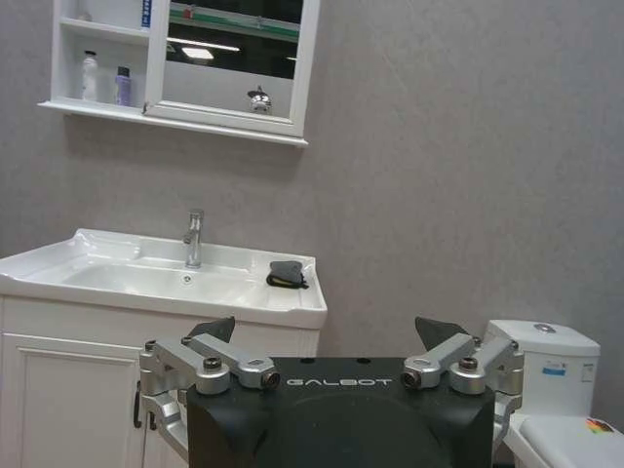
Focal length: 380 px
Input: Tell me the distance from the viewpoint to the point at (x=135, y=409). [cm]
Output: 87.2 cm.
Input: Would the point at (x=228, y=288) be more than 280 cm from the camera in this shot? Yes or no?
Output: No.
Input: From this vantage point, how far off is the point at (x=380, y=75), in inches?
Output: 49.2 in.
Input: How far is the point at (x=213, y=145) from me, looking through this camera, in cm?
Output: 125.4 cm.
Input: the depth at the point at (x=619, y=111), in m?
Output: 1.311 m.
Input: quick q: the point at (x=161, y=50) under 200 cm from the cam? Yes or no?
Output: Yes.
